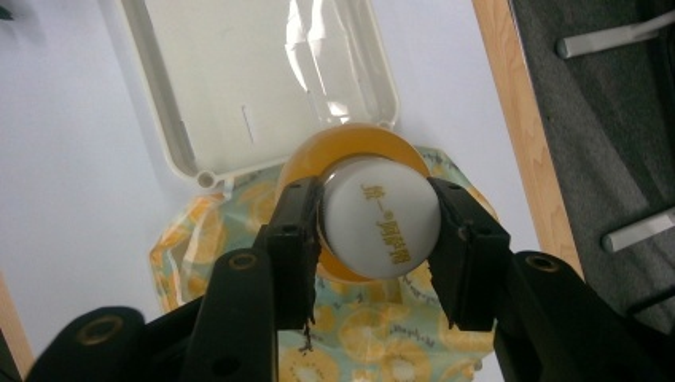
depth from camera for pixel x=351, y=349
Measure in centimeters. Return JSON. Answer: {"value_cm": 26.6}
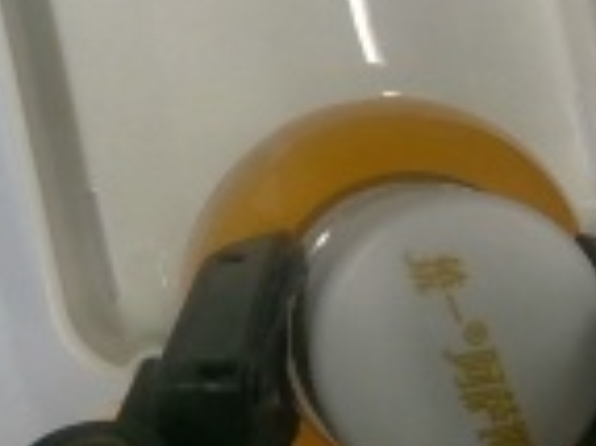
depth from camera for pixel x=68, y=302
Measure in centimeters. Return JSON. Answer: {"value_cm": 25.9}
